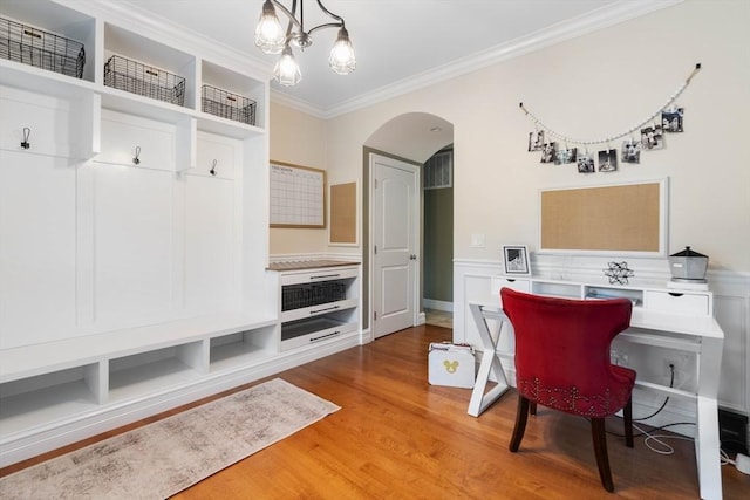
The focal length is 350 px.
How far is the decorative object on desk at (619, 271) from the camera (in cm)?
226.8
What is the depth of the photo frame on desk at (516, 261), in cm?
260.4
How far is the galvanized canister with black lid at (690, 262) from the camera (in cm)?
189.7
